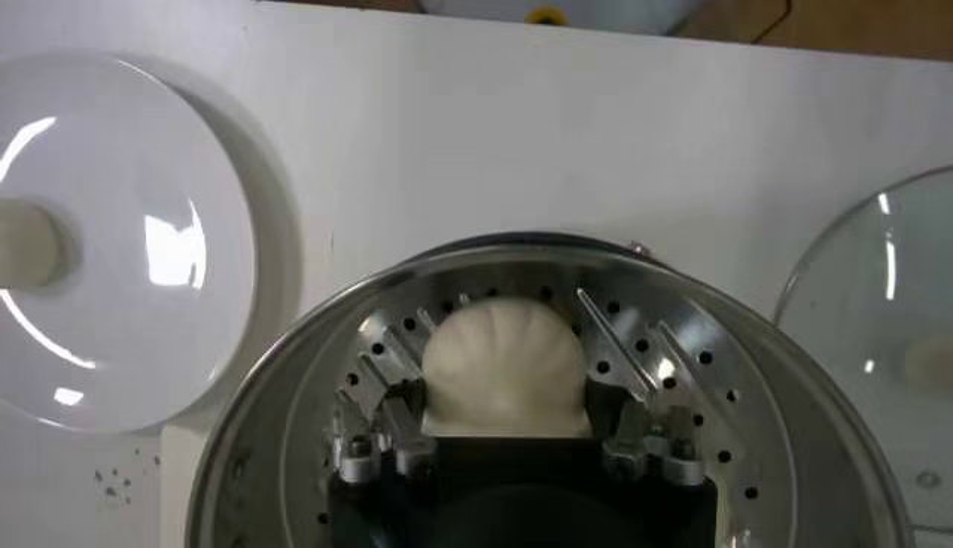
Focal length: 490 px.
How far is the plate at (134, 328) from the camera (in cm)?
41.8
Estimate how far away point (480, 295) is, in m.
0.258
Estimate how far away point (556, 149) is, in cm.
39.0
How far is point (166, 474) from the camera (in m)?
0.233
